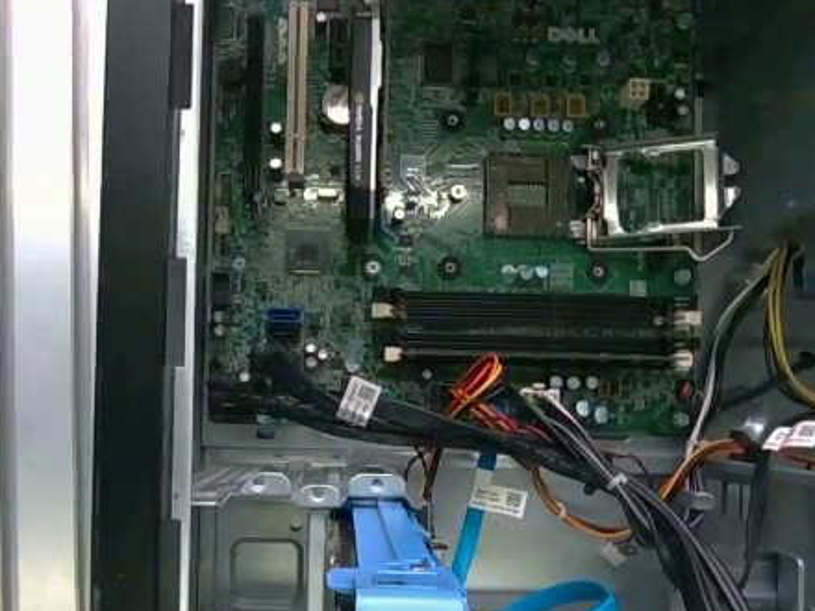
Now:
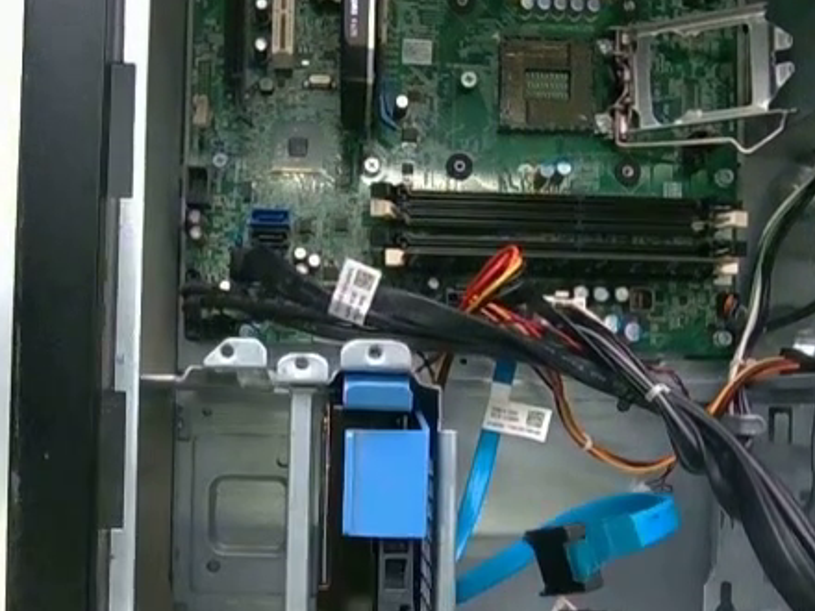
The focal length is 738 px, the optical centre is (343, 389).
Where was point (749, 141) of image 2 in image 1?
[703, 249]
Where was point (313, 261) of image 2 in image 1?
[322, 355]
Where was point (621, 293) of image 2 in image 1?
[591, 381]
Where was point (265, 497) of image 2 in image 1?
[280, 556]
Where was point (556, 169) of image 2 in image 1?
[535, 271]
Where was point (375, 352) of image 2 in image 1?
[377, 482]
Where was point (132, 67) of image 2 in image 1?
[184, 260]
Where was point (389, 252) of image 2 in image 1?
[389, 350]
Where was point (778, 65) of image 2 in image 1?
[727, 188]
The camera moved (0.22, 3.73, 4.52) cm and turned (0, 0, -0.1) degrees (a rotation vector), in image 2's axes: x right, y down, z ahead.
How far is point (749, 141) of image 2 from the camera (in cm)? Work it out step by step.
Match in image 1: (703, 249)
Lens distortion: small
Corrected for the turn = (703, 249) rotated by (0, 0, 0.1) degrees = (703, 250)
Shift in y = 250 - 141 = 109 px
Pixels from centre = 250 - 389 = -139 px
Depth = (focal length * move down - pixels from centre * move ahead) / shift = (738 * 3.73 - (-139) * 4.52) / 109 = (2752.74 - (-628.28)) / 109 = 3381.02 / 109 = 31.0 cm
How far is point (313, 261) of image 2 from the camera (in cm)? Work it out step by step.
Match in image 1: (322, 355)
Lens distortion: small
Corrected for the turn = (322, 355) rotated by (0, 0, 0.1) degrees = (322, 355)
Shift in y = 355 - 261 = 94 px
Pixels from centre = 355 - 389 = -34 px
Depth = (focal length * move down - pixels from centre * move ahead) / shift = (738 * 3.73 - (-34) * 4.52) / 94 = (2752.74 - (-153.68)) / 94 = 2906.42 / 94 = 30.9 cm
